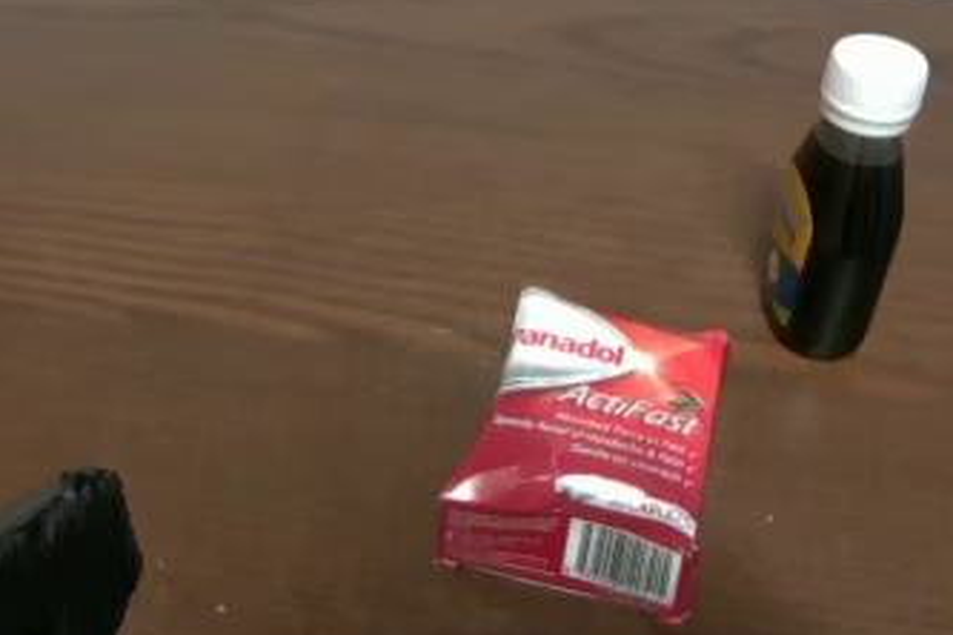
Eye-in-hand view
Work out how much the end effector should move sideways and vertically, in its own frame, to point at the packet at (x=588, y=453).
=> 0.010 m to the right, 0.104 m down.
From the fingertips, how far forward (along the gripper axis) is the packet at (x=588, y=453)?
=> 0.122 m.
